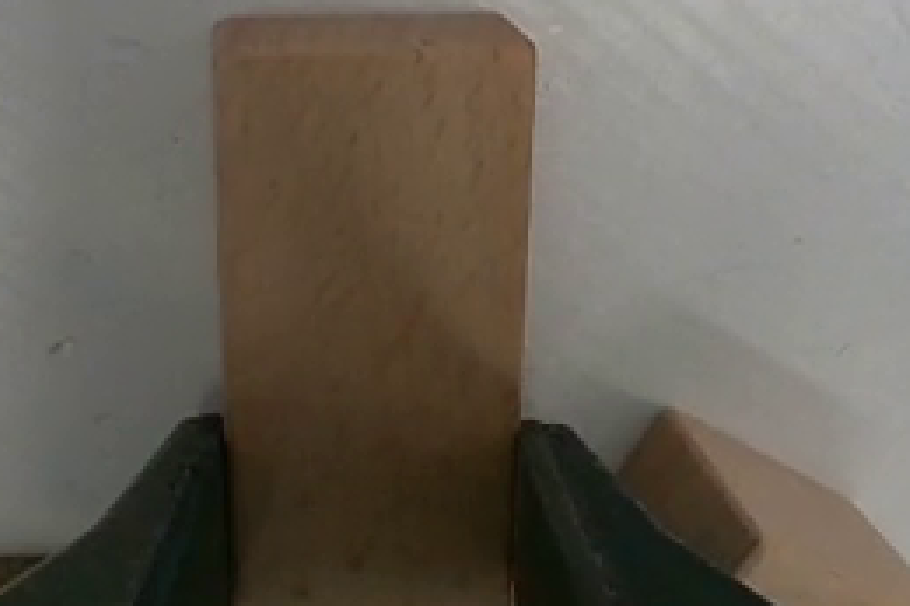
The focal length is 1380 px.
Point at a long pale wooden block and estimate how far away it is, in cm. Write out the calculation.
Location: (372, 127)
Edge pixels: (227, 422), (518, 418)
Apparent span = sqrt((518 - 227)^2 + (422 - 418)^2) = 291 px
Actual span ≈ 2.9 cm
Depth = focal length * actual span / apparent span = 1380 * 2.9 / 291 = 13.8 cm
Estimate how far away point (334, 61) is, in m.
0.124
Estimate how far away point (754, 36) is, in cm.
14.2
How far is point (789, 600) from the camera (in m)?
0.132
